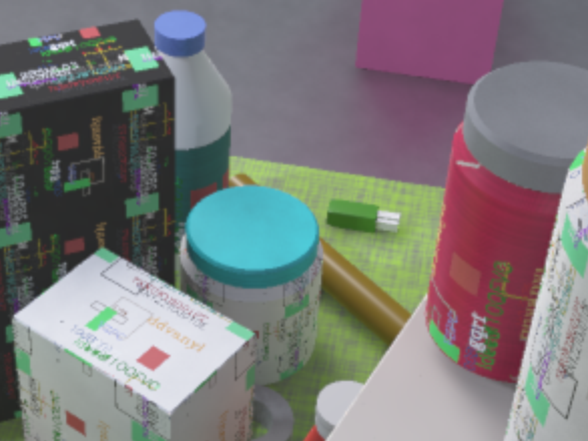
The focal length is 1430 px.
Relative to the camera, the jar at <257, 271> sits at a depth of 31 in.
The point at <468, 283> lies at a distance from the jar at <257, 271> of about 12 in.
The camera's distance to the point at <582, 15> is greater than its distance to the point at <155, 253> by 64 in.
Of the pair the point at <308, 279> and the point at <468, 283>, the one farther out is the point at <308, 279>.
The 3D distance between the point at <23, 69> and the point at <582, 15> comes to 72 in.
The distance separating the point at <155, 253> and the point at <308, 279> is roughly 4 in.
